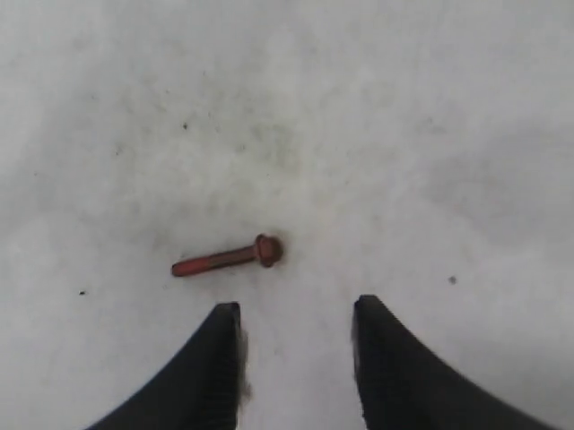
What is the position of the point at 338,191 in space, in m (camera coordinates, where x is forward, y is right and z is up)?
(0.251, 0.028, 0.003)

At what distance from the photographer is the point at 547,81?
0.729 ft

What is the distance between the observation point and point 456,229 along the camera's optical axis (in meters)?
0.23

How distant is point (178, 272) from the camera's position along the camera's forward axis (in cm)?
27.1

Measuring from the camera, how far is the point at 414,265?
0.24m

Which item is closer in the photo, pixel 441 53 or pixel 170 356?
pixel 441 53

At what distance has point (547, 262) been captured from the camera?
0.710ft

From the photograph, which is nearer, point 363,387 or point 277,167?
point 363,387

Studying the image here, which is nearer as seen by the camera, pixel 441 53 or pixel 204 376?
pixel 204 376

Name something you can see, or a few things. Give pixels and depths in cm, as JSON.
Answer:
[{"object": "loose bolt", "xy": [230, 258], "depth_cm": 25.8}]

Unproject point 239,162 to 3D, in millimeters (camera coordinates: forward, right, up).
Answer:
(273, -32, 21)

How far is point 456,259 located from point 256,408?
14.4 cm

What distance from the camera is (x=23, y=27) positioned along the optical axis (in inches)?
13.25

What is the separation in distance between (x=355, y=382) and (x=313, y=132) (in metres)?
0.14

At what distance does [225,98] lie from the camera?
27.9cm

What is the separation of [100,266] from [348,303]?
171 millimetres

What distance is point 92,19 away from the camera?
0.32 m

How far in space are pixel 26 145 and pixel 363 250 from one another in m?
0.26
